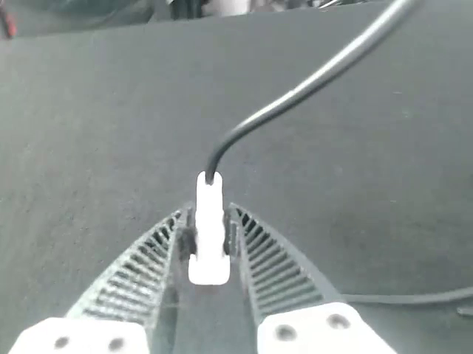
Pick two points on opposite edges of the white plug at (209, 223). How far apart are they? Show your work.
Real size ≈ 4.0 cm
Opposite edges: (209, 184), (209, 285)
Size in the image = 285 - 184 = 101 px
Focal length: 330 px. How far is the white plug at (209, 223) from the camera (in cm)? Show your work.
Distance = focal length * real size / size in the image = 330 * 4.0 / 101 = 13.1 cm
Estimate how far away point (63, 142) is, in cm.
32.1
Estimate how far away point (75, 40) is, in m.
0.408
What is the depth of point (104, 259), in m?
0.253
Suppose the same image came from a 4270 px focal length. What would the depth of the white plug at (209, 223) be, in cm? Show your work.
Distance = focal length * real size / size in the image = 4270 * 4.0 / 101 = 169.1 cm
